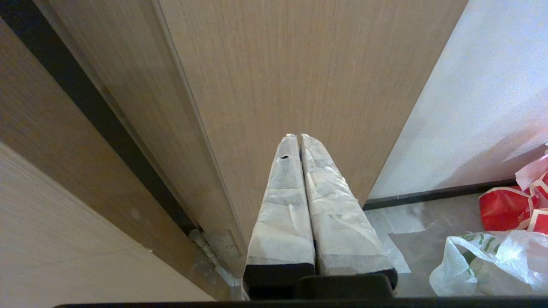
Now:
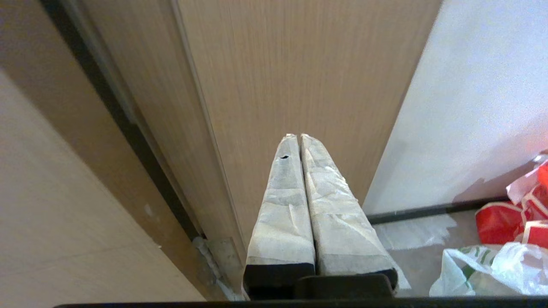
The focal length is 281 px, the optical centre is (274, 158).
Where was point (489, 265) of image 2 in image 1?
[494, 254]
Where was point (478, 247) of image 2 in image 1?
[482, 234]
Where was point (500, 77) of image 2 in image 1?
[524, 58]
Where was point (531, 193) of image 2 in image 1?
[540, 179]
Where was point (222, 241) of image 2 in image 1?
[220, 232]
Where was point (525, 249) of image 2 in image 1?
[532, 237]
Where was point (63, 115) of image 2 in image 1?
[15, 125]
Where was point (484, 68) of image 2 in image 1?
[507, 48]
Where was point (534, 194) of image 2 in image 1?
[543, 181]
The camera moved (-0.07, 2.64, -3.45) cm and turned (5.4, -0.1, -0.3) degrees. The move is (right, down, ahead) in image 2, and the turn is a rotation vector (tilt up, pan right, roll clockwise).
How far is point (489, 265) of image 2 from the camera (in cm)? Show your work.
In image 1: (494, 254)
Lens distortion: small
With the camera's turn undone = (494, 254) rotated by (-5.4, 0.1, 0.3) degrees = (503, 286)
Parallax in y = 286 - 265 = 21 px
Pixels from centre = 286 - 158 = 128 px
Depth = (focal length · move down - pixels from centre · move ahead) / parallax = (281 · 2.64 - 128 · (-3.45)) / 21 = (741.84 - (-441.6)) / 21 = 1183.44 / 21 = 56.4 cm
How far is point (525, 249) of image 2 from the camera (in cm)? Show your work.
In image 1: (532, 237)
Lens distortion: small
With the camera's turn undone = (532, 237) rotated by (-5.4, 0.1, 0.3) degrees = (541, 268)
Parallax in y = 268 - 249 = 19 px
Pixels from centre = 268 - 158 = 110 px
Depth = (focal length · move down - pixels from centre · move ahead) / parallax = (281 · 2.64 - 110 · (-3.45)) / 19 = (741.84 - (-379.5)) / 19 = 1121.34 / 19 = 59.0 cm
